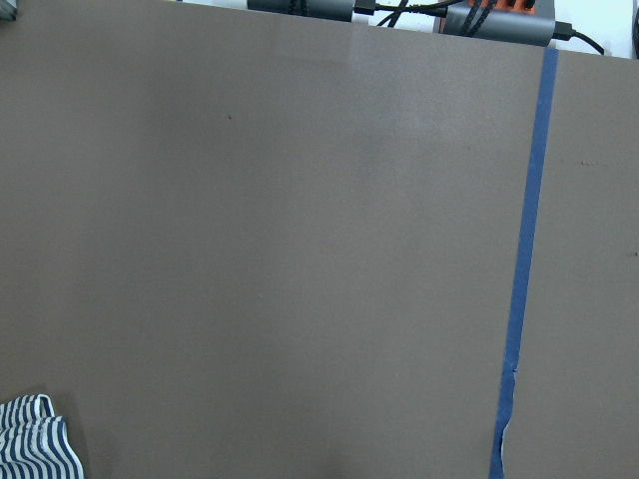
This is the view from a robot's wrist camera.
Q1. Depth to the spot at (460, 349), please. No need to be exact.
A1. 0.32m

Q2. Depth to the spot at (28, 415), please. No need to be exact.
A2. 0.30m

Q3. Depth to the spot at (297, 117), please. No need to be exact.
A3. 0.33m

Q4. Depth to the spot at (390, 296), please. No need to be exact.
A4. 0.32m

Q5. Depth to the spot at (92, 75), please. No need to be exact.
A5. 0.33m

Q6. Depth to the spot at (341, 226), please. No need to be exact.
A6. 0.32m

